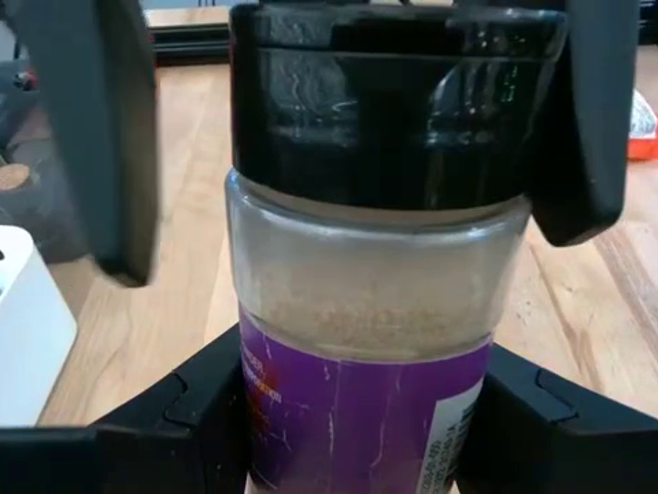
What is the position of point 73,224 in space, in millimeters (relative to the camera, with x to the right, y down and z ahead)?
(-192, -17, 319)

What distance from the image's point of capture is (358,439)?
6.5 cm

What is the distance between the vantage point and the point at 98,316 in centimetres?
30.4

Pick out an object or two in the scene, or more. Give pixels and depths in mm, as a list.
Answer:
- spice jar (368, 295): 57 mm

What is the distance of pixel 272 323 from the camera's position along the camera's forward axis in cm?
6.3

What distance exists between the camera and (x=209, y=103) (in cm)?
48.3

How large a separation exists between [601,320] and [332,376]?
298 millimetres

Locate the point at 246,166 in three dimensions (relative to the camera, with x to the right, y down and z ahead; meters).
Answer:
(-0.011, -0.011, 0.059)

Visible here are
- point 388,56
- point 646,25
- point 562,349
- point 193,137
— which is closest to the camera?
point 388,56

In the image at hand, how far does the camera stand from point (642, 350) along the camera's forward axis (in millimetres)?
286

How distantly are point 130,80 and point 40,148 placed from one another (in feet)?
1.529

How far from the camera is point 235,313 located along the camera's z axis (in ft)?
1.001

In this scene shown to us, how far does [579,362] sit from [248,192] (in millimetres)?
285

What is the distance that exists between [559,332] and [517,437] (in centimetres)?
25.8

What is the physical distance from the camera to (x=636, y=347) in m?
0.288

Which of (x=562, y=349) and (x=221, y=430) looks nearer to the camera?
(x=221, y=430)

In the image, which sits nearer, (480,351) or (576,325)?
(480,351)

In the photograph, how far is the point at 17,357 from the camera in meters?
0.234
